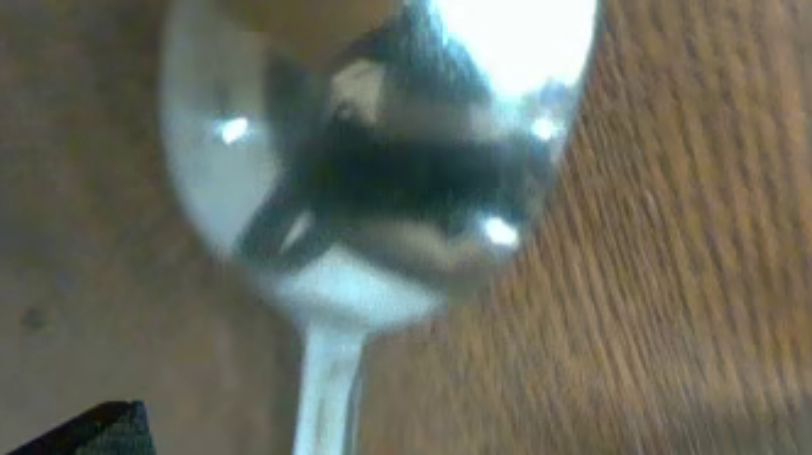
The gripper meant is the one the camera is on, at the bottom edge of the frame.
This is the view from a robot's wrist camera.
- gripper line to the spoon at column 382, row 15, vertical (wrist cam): 4.9 cm up.
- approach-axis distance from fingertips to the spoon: 1.3 cm.
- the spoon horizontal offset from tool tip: 1.5 cm to the left.
